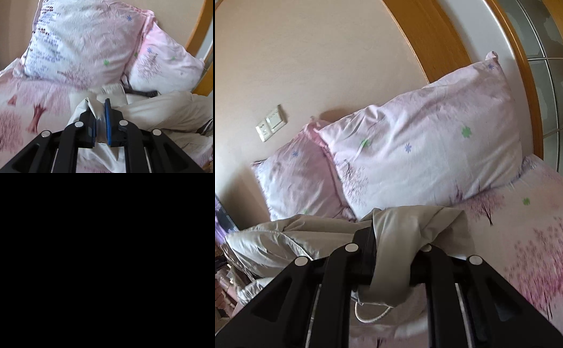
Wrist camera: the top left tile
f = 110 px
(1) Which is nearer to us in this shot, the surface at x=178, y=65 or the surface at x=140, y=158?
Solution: surface at x=140, y=158
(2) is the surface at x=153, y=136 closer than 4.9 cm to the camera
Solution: No
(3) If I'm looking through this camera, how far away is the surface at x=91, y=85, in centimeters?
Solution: 40.1
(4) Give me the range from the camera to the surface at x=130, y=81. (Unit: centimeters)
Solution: 50.6
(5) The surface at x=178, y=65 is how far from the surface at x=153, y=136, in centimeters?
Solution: 52.1
